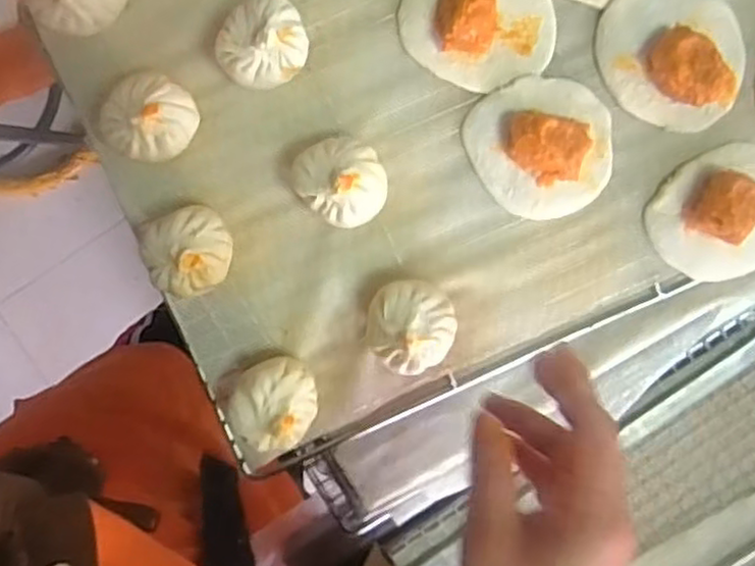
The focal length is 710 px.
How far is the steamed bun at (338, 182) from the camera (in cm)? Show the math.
Edges: (289, 182), (388, 182)
Actual size ≈ 6.1 cm
Size in pixels = 388 − 289 = 99 px
Distance from the camera = focal length × actual size / size in pixels = 710 × 6.1 / 99 = 43.7 cm
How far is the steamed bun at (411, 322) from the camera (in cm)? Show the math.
Edges: (411, 279), (411, 377)
Actual size ≈ 6.0 cm
Size in pixels = 377 − 279 = 98 px
Distance from the camera = focal length × actual size / size in pixels = 710 × 6.0 / 98 = 43.5 cm
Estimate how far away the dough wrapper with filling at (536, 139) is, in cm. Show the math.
Edges: (464, 148), (613, 149)
Actual size ≈ 9.2 cm
Size in pixels = √((613 − 464)² + (149 − 148)²) = 149 px
Distance from the camera = focal length × actual size / size in pixels = 710 × 9.2 / 149 = 43.8 cm
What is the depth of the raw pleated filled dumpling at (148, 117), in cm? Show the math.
Edges: (96, 118), (201, 118)
Actual size ≈ 6.2 cm
Size in pixels = 201 − 96 = 105 px
Distance from the camera = focal length × actual size / size in pixels = 710 × 6.2 / 105 = 41.9 cm
